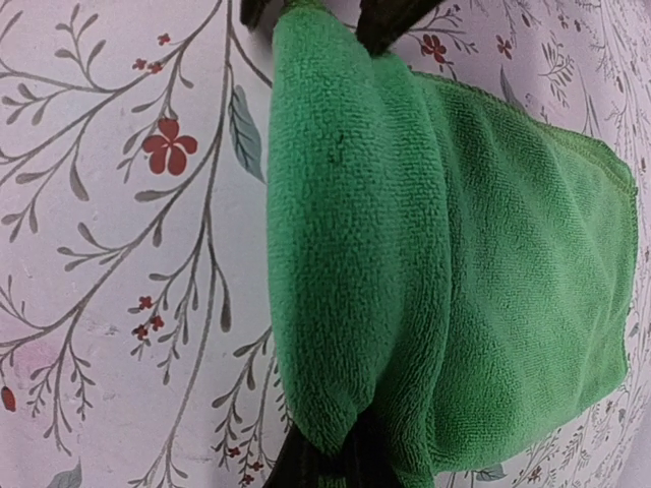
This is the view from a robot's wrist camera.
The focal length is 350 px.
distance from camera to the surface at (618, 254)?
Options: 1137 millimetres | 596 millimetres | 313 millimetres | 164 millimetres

164 millimetres

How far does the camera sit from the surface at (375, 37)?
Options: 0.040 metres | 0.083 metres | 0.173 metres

0.083 metres

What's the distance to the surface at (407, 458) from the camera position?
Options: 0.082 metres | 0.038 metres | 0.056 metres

0.082 metres

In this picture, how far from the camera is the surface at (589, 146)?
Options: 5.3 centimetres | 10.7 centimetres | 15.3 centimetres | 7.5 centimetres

15.3 centimetres

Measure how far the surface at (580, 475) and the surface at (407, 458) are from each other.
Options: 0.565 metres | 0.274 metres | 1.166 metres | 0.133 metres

0.274 metres

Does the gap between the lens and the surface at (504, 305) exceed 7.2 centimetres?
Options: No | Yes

Yes

